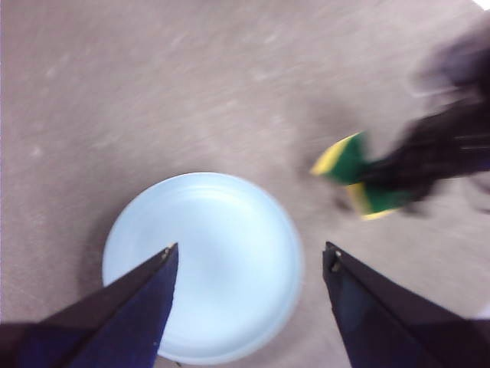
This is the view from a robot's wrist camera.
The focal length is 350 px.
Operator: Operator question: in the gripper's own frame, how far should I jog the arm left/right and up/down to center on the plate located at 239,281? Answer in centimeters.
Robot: left by 1.3 centimeters / down by 15.9 centimeters
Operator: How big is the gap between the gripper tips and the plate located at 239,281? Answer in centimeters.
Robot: approx. 25.8 centimeters
